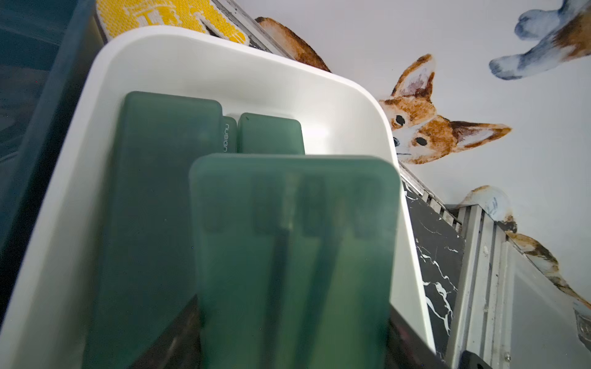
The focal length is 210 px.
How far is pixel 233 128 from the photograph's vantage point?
0.189 m

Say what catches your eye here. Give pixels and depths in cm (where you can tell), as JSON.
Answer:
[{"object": "white tray", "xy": [223, 48], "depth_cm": 16.4}, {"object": "green case", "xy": [295, 255]}]

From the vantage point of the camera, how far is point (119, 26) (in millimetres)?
206

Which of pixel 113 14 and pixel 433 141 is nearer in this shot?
pixel 113 14

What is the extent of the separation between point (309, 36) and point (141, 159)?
28.2cm

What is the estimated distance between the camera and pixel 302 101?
213mm

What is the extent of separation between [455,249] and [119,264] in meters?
0.386

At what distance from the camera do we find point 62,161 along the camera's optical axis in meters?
0.110

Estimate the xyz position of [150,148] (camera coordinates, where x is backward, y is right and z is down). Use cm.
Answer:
(-13.6, -9.1, -2.0)

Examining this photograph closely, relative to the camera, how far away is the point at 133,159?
0.428ft

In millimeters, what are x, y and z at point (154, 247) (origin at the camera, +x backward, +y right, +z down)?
(-122, -79, 38)

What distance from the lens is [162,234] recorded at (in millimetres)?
126

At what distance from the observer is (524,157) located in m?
0.266

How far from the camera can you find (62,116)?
0.413 ft

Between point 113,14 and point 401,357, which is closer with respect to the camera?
point 401,357

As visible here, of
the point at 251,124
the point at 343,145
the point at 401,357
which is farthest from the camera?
the point at 343,145

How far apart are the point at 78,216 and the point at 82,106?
59 millimetres

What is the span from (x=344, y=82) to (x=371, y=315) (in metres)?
0.190
